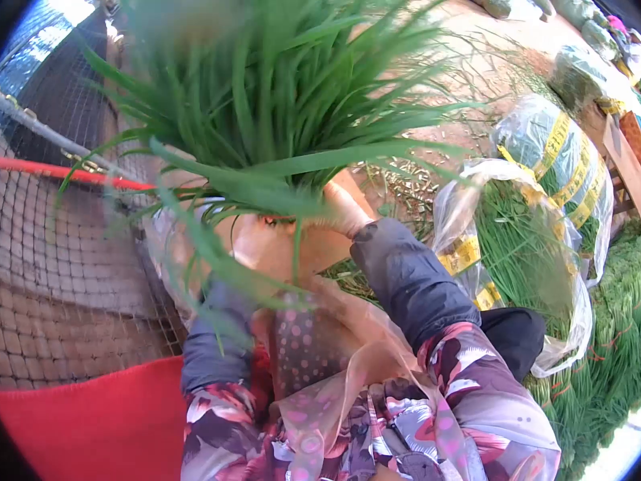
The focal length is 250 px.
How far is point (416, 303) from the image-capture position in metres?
0.288

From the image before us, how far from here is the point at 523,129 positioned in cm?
49.7

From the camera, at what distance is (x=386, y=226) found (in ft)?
1.145

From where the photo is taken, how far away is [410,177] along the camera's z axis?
0.779 m

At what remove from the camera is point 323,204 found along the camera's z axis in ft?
1.270

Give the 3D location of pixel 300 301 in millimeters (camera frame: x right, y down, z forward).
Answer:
(-34, 101, 400)

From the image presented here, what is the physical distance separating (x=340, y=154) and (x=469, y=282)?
1.908 feet

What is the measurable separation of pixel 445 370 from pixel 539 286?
532mm

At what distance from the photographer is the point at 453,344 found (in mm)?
224

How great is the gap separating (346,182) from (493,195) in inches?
16.47

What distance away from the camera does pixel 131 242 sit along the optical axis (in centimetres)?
62.9

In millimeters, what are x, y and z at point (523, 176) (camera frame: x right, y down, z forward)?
(506, -162, 445)

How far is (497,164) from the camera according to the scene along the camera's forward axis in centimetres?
48.2

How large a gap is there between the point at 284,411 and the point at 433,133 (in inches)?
36.50

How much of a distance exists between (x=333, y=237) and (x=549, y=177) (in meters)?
0.709

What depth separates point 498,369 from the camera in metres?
0.172

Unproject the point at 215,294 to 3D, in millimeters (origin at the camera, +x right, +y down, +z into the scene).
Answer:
(-157, 81, 340)
